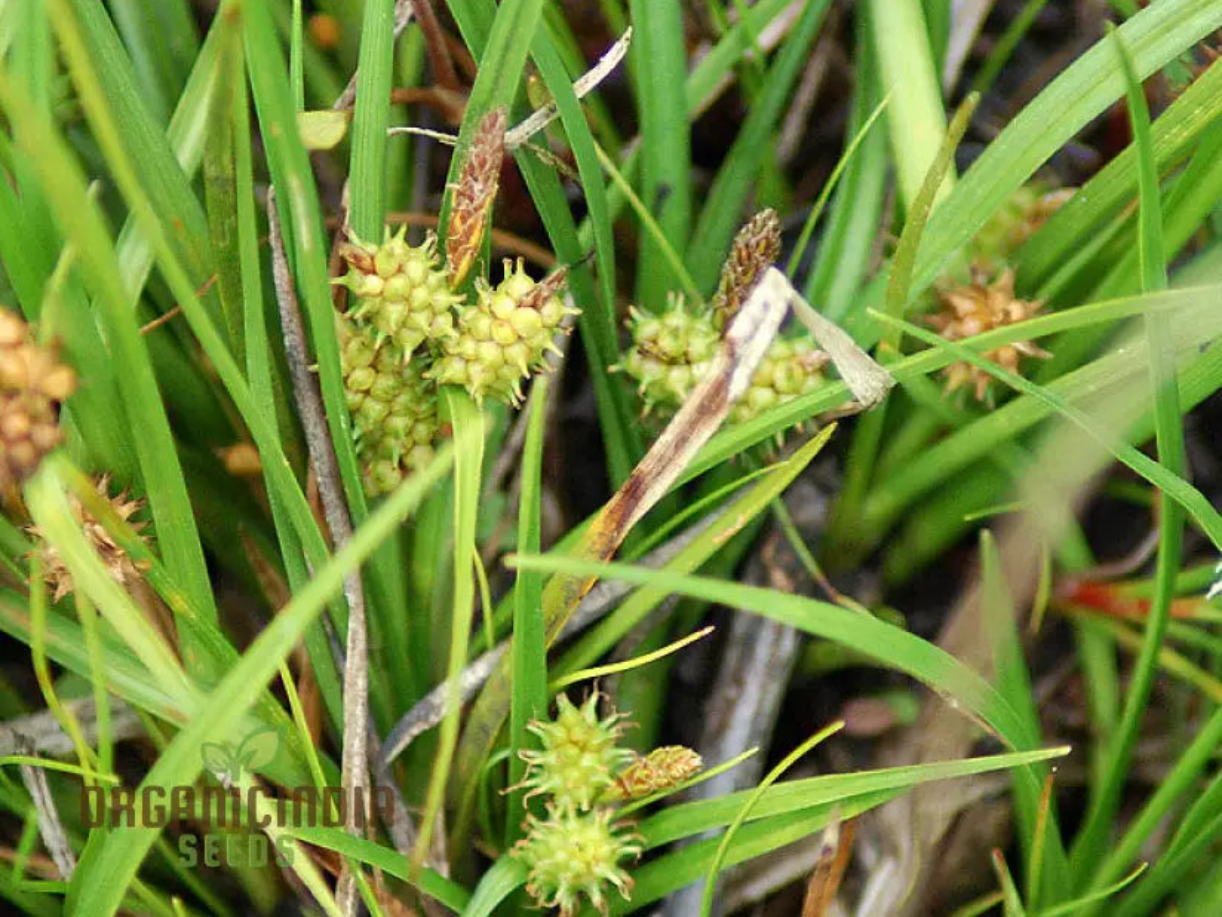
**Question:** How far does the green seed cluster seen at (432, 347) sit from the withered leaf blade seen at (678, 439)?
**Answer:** Approx. 1.5 centimeters.

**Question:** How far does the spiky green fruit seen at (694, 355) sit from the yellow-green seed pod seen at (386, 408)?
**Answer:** Approx. 1.8 centimeters.

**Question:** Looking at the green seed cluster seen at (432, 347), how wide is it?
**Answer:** Approx. 1.2 centimeters.

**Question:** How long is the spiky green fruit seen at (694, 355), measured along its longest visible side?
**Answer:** Approx. 1.2 centimeters.

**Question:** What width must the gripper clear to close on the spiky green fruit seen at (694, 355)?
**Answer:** Approx. 0.6 centimeters.

